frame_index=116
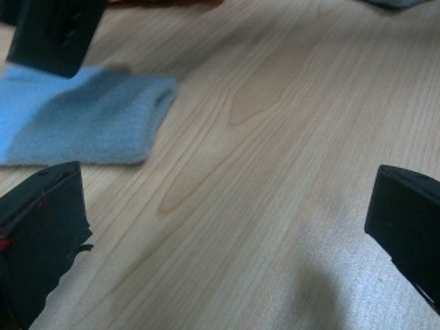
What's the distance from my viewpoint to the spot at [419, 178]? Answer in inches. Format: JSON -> {"answer_in": 3.0}
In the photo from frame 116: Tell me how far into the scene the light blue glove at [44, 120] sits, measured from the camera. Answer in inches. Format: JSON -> {"answer_in": 5.5}
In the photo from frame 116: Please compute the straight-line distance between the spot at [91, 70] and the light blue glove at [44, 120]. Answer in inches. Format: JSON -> {"answer_in": 1.7}
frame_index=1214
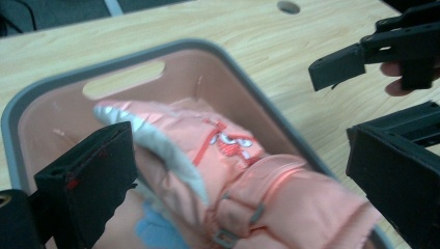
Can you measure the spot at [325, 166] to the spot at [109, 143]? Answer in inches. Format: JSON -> {"answer_in": 6.2}
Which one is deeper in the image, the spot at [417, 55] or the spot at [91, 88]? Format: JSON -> {"answer": "spot at [91, 88]"}
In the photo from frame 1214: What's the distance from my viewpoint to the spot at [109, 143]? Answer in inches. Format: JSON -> {"answer_in": 2.8}
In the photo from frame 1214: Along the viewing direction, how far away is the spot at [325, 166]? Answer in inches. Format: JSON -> {"answer_in": 6.9}
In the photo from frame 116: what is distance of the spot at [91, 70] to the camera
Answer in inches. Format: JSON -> {"answer_in": 6.6}
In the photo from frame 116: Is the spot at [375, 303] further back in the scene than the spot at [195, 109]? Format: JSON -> {"answer": false}
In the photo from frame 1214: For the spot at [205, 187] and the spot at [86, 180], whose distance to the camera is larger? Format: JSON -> {"answer": "spot at [205, 187]"}
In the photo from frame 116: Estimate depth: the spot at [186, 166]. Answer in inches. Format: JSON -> {"answer_in": 5.5}
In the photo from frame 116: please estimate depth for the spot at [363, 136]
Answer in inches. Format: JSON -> {"answer_in": 6.0}
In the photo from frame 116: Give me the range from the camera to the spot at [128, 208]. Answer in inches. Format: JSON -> {"answer_in": 4.9}
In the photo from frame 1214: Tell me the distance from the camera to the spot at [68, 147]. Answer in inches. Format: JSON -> {"answer_in": 9.2}
